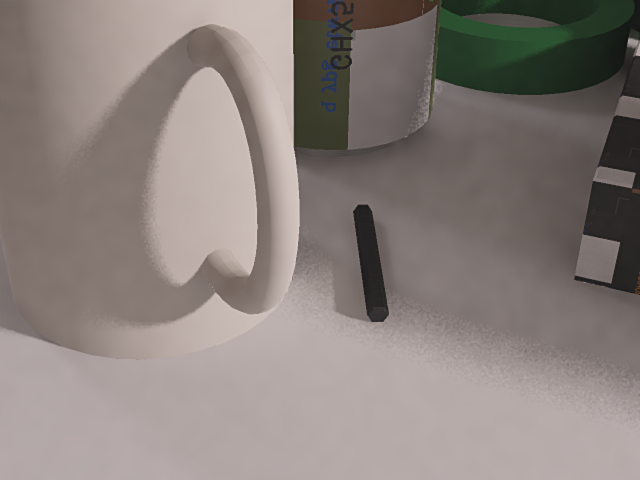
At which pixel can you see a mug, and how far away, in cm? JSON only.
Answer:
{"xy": [147, 170], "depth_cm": 25.0}

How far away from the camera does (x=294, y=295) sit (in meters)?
0.309

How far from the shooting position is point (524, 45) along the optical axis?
0.413 metres

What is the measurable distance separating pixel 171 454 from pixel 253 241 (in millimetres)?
63

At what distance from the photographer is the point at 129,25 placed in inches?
9.01

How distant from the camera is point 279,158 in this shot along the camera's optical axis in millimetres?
223

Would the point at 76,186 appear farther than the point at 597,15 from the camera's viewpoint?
No

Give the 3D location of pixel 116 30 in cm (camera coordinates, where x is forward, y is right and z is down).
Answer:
(22.9, -4.6, -4.8)

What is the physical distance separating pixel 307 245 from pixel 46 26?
0.419ft

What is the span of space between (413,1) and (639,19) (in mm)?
170

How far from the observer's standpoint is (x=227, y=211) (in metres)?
0.268

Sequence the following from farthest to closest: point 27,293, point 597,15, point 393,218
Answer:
point 597,15, point 393,218, point 27,293

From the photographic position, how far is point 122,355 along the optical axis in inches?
11.16

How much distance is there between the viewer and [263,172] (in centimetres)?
22.4

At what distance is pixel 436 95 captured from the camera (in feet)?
1.392

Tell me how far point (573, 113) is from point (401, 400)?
18.8 centimetres

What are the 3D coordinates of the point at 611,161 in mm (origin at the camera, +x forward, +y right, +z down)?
(304, 88, -24)

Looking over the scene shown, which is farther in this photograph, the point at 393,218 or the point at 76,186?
the point at 393,218
